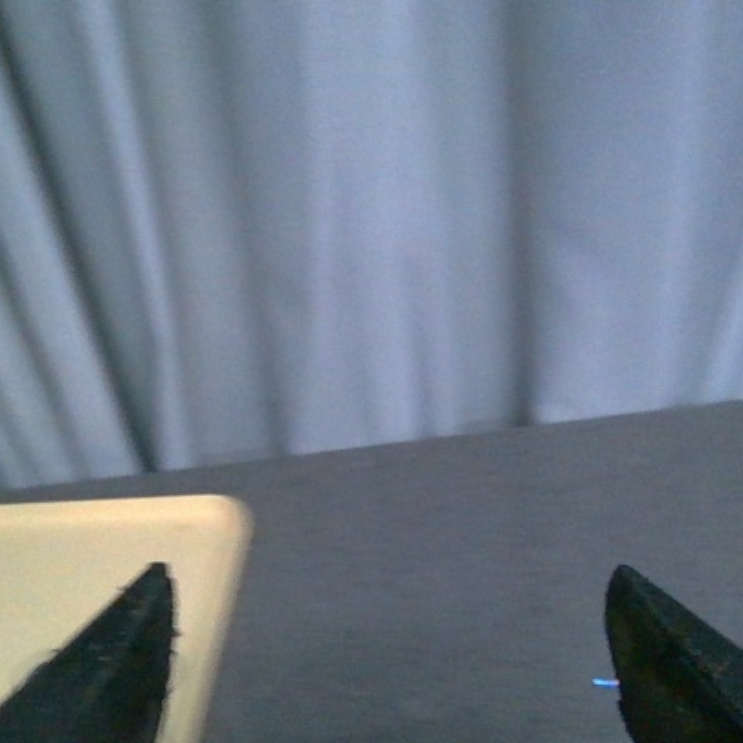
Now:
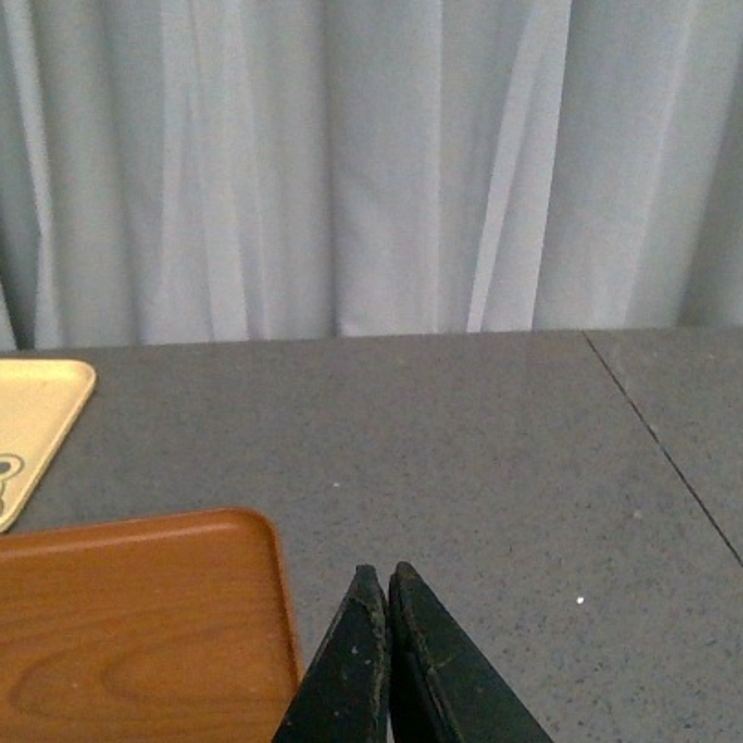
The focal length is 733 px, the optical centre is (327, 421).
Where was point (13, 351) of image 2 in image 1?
[140, 476]
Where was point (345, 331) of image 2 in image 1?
[544, 416]
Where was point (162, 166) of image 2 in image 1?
[311, 248]
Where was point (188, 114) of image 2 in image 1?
[342, 180]
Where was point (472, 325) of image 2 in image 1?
[711, 393]
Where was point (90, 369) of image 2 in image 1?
[239, 504]
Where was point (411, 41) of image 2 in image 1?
[655, 44]
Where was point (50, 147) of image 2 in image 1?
[167, 240]
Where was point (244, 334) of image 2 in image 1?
[415, 430]
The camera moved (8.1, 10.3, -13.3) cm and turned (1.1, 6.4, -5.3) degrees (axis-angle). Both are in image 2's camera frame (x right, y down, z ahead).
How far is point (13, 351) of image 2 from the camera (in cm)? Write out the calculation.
Same point in image 1: (140, 476)
Lens distortion: small
Corrected for the turn = (140, 476) rotated by (-1.1, -6.4, 5.3) degrees = (44, 470)
Parallax in y = 470 - 351 = 119 px
Pixels from centre = 470 - 421 = 49 px
Depth = (focal length · move down - pixels from centre · move ahead) / parallax = (733 · 10.3 - 49 · (-13.3)) / 119 = (7549.9 - (-651.7)) / 119 = 8201.6 / 119 = 68.9 cm
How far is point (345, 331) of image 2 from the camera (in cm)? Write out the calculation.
Same point in image 1: (544, 416)
Lens distortion: small
Corrected for the turn = (544, 416) rotated by (-1.1, -6.4, 5.3) degrees = (457, 446)
Parallax in y = 446 - 331 = 115 px
Pixels from centre = 446 - 421 = 25 px
Depth = (focal length · move down - pixels from centre · move ahead) / parallax = (733 · 10.3 - 25 · (-13.3)) / 115 = (7549.9 - (-332.5)) / 115 = 7882.4 / 115 = 68.5 cm
